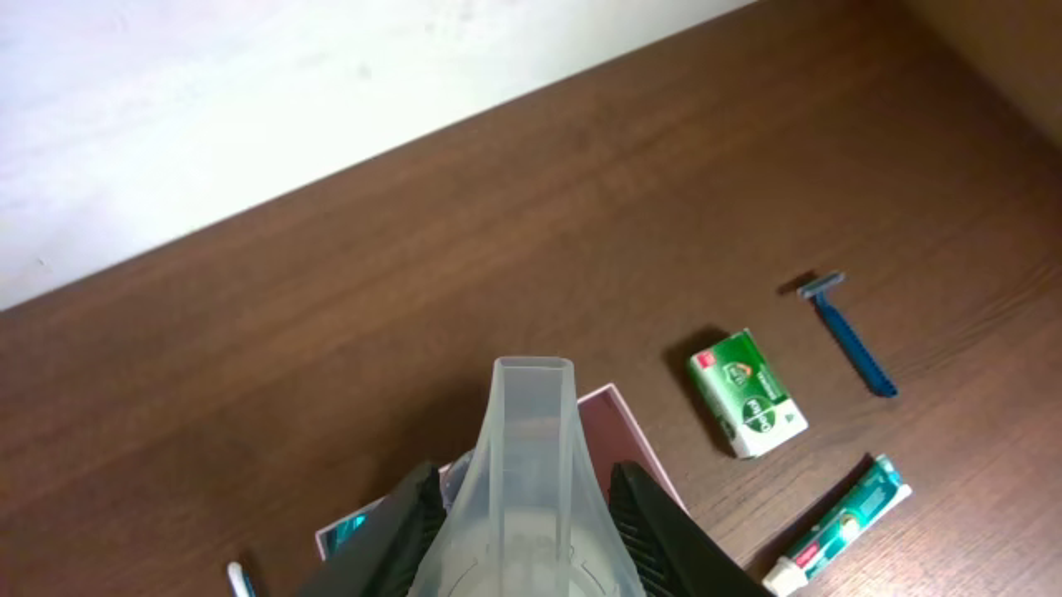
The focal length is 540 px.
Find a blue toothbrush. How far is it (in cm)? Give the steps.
Pixel: (813, 291)
Edge pixels: (819, 279), (870, 389)
Size in pixels = sqrt((870 - 819)^2 + (389 - 279)^2) = 121 px
Actual size: about 10.1 cm
Depth = focal length * actual size / size in pixels = 540 * 10.1 / 121 = 45.1 cm
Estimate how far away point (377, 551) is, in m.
0.06
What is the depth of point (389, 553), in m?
0.06
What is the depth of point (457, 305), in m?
0.45
